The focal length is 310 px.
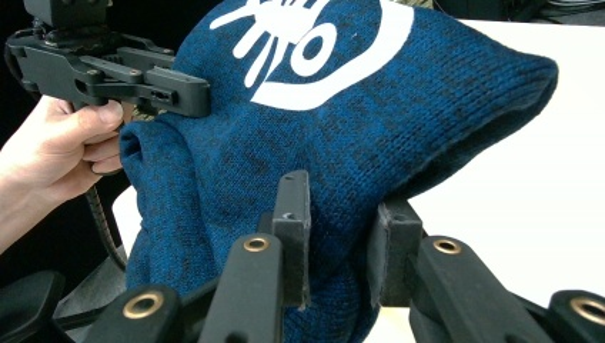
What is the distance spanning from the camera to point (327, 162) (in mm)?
90

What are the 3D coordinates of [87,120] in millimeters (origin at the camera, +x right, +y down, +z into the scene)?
(-141, -33, 203)

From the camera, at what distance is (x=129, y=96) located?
0.20 metres

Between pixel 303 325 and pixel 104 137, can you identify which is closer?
pixel 303 325

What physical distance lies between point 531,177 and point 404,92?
0.27 metres

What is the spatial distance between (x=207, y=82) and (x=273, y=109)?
7.7cm

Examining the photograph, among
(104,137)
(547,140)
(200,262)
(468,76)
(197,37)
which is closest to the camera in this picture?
(468,76)

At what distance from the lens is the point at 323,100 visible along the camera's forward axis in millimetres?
103

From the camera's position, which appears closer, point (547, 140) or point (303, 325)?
point (303, 325)

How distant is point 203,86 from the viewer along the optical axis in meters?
0.18

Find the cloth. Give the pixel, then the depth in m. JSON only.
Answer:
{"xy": [371, 122], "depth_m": 0.085}

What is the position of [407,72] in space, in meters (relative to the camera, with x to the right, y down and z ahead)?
(0.028, -0.027, 0.084)

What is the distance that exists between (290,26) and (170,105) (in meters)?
0.09

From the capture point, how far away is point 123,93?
0.635 ft

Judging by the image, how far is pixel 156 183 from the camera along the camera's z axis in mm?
165

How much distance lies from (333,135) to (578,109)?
337mm

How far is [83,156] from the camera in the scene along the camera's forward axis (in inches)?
9.33

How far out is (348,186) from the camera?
0.08 m
